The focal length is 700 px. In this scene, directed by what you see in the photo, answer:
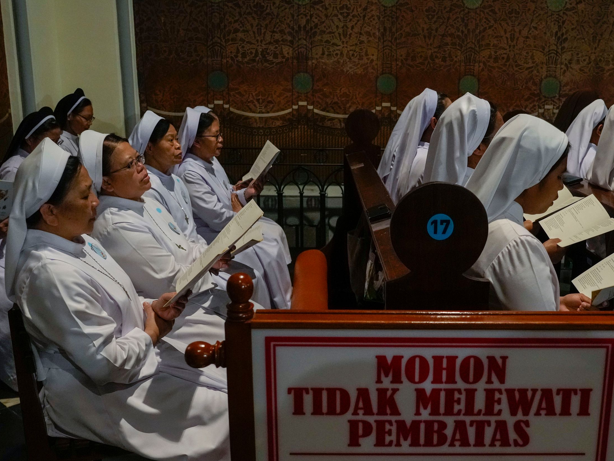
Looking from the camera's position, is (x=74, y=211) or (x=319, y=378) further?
(x=74, y=211)

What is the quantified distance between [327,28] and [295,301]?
4905mm

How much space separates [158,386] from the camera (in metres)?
2.34

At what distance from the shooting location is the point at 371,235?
2.53 m

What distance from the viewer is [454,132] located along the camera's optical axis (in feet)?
10.6

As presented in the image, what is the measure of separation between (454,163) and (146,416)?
71.0 inches

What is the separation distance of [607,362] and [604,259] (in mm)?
752

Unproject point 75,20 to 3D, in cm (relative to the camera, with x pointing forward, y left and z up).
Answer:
(662, 204, 186)

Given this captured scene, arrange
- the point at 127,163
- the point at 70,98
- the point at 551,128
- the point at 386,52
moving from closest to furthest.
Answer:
the point at 551,128 < the point at 127,163 < the point at 70,98 < the point at 386,52

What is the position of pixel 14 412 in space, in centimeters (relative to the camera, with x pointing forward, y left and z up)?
(366, 146, -92)

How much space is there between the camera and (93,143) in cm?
292

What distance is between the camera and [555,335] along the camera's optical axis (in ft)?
4.22

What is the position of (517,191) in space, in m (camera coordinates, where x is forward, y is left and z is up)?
(2.24, -0.69, 0.13)

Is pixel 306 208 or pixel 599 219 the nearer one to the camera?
pixel 599 219

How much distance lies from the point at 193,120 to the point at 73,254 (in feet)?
9.09

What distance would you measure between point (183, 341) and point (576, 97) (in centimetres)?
499

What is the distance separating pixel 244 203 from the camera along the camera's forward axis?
202 inches

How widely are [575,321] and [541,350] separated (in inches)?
3.4

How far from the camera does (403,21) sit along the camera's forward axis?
22.9 ft

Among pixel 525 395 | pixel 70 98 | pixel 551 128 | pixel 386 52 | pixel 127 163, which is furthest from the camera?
pixel 386 52

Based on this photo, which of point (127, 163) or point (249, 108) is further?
point (249, 108)

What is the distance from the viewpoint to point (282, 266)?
183 inches

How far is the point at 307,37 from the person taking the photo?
275 inches
